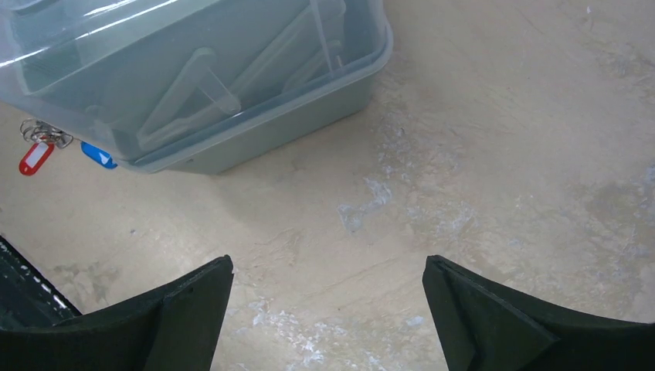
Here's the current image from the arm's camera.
Depth reading at the red tag seen at (x=35, y=157)?
369 millimetres
For this image, is the spot at (x=253, y=306) less than 440 millimetres away from the camera? Return a boolean.
True
If you stretched a string from the red tag seen at (x=35, y=157) straight to the spot at (x=39, y=188), how long would it be?
37 millimetres
